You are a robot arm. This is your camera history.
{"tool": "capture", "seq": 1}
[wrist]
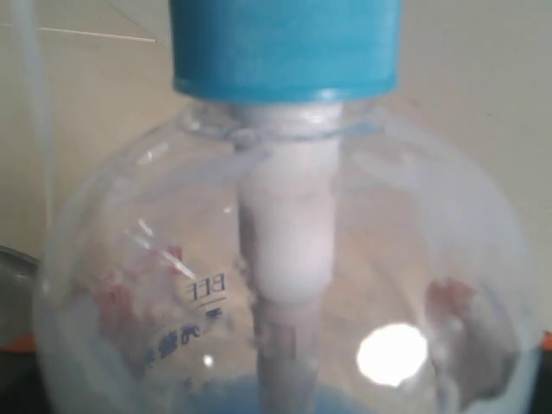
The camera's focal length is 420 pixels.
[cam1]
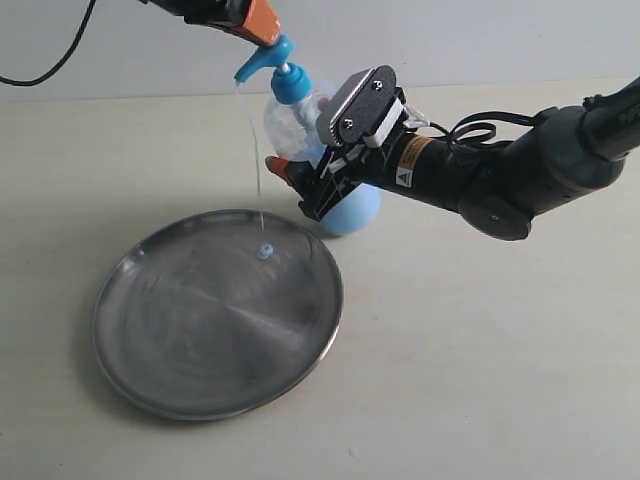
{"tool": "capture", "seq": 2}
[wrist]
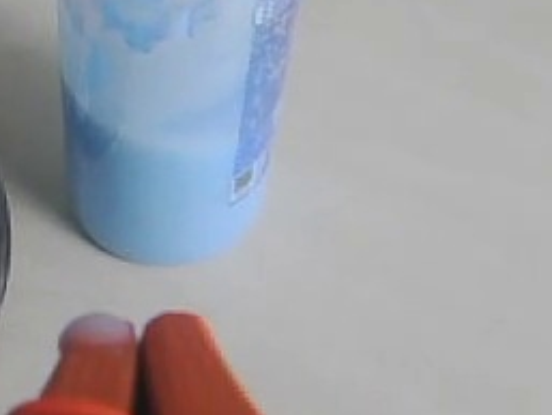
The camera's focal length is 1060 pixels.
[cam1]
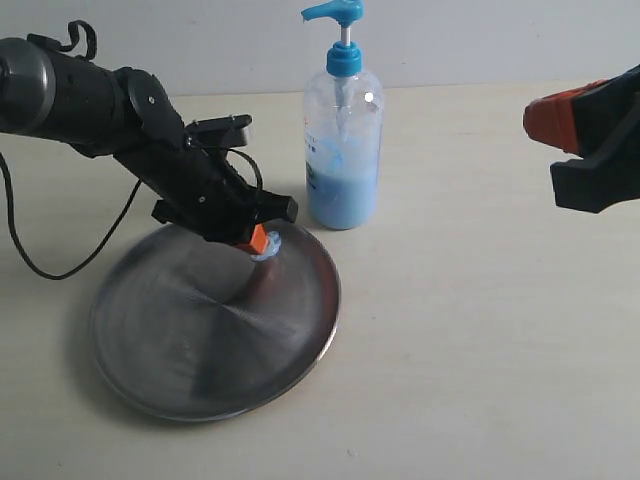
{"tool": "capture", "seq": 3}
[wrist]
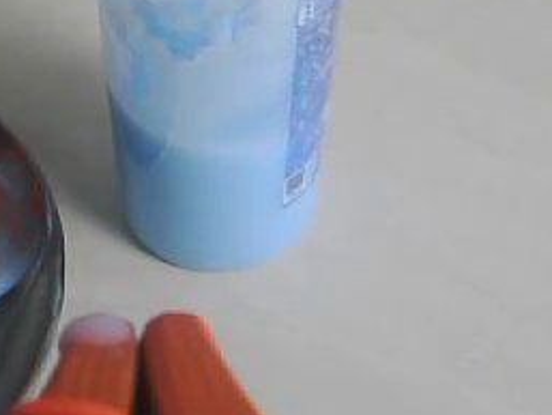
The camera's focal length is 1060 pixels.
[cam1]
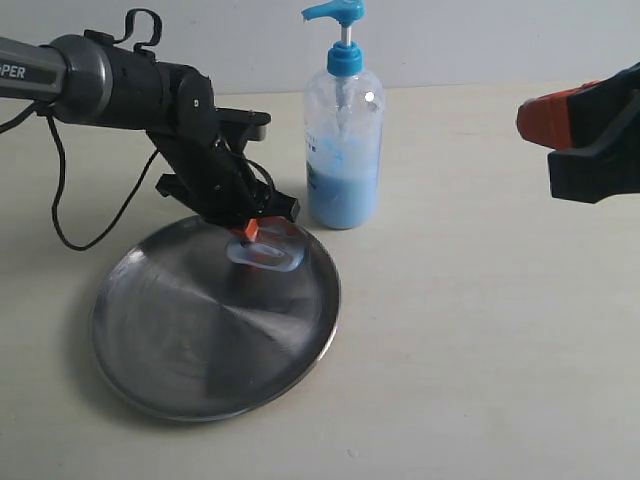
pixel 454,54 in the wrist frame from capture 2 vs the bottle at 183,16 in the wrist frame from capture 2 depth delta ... 216 mm
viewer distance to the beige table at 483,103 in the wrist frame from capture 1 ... 377 mm
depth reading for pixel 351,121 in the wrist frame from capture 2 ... 522 mm
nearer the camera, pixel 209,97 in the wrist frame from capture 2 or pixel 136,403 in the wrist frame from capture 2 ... pixel 136,403 in the wrist frame from capture 2
